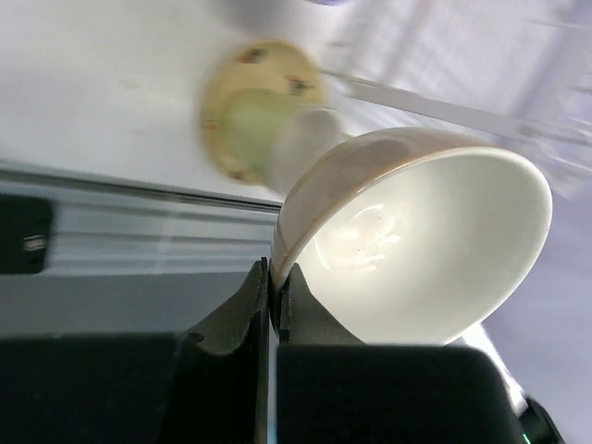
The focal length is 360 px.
pixel [131, 86] depth (from camera): 30.2 centimetres
closer one (pixel [417, 332], pixel [436, 153]): pixel [436, 153]
distance from camera to pixel [223, 348]: 6.5 centimetres
pixel [173, 110] compared to pixel [291, 241], nearer: pixel [291, 241]
distance pixel [223, 348] to pixel [417, 332]: 14.4 centimetres
